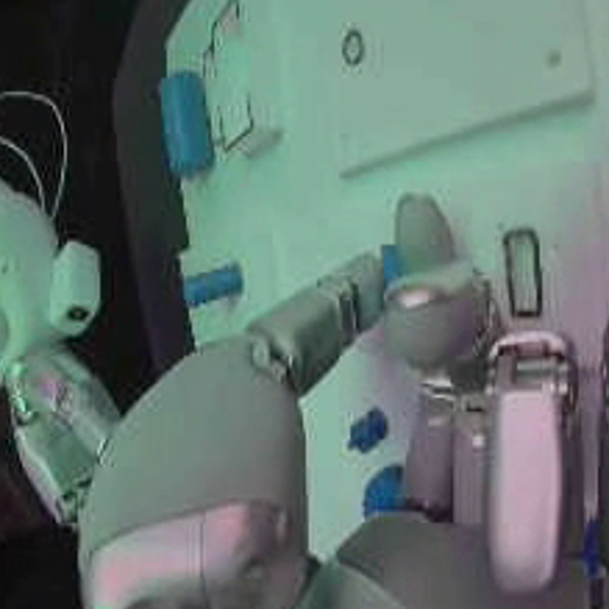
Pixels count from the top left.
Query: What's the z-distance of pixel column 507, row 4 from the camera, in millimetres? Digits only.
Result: 91
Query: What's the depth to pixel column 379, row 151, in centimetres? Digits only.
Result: 14
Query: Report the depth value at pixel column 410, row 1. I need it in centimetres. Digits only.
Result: 12
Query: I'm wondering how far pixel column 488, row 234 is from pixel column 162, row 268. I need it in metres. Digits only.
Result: 0.42
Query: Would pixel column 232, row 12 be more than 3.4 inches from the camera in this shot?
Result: yes
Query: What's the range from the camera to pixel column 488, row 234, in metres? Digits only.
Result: 0.12
